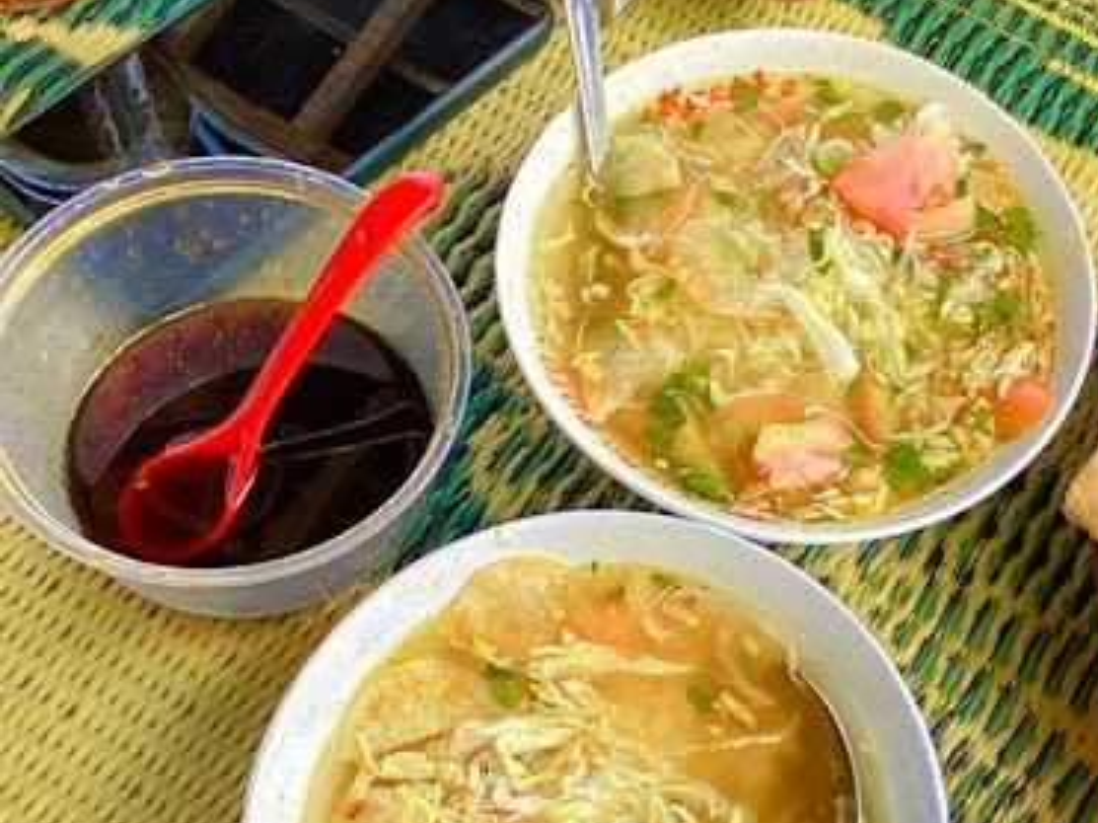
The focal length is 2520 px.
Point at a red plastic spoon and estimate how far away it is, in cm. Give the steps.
Location: (232, 445)
Opposite edges: (140, 558), (424, 167)
Apparent size = sqrt((424 - 140)^2 + (558 - 167)^2) = 483 px
Actual size ≈ 11.2 cm
Distance from the camera = focal length * actual size / apparent size = 2520 * 11.2 / 483 = 58.4 cm
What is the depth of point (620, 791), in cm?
56.3
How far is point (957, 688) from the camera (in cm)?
63.2
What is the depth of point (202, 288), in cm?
62.4
